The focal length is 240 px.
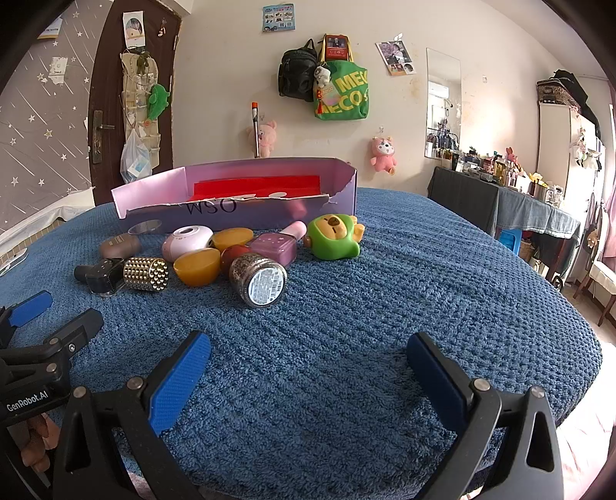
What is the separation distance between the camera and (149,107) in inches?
34.34

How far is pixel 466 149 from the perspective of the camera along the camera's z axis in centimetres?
130.7

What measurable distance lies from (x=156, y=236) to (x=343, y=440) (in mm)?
289

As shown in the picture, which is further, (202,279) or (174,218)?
(174,218)

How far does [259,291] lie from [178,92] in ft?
5.855

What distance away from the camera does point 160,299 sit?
5.69 inches

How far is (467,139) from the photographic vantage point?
4.201ft

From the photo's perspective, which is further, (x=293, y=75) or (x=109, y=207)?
(x=293, y=75)

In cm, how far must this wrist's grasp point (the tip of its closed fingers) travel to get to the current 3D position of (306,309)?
1.7

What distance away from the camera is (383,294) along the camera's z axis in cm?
15.4

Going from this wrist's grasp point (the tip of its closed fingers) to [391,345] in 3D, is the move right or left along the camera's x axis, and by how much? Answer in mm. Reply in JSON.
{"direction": "right", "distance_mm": 42}

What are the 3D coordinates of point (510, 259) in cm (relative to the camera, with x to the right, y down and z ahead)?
(24.3, -0.9, 20.7)

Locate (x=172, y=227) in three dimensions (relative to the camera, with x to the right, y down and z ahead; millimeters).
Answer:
(-165, -48, 250)

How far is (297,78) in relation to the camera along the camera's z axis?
998 millimetres

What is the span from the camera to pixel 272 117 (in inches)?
49.52

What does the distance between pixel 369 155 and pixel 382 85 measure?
0.518 metres

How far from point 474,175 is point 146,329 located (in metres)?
1.554

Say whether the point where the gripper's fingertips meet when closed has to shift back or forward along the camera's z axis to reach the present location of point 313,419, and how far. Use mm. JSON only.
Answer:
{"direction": "back", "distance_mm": 49}

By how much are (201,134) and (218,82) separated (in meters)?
0.380

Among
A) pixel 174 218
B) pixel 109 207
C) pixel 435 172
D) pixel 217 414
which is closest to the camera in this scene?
pixel 217 414

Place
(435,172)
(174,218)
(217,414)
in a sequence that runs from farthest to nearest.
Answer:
(435,172), (174,218), (217,414)

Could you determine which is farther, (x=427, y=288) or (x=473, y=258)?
(x=473, y=258)

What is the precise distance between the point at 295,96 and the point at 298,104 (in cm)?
10.3

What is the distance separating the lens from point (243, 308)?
141 millimetres

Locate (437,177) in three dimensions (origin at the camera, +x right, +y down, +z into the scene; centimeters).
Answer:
(87.6, -60.8, 134.7)

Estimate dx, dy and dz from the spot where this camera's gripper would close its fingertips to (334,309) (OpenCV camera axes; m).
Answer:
(0.015, -0.011, 0.013)

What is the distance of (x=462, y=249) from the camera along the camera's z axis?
22.5 cm
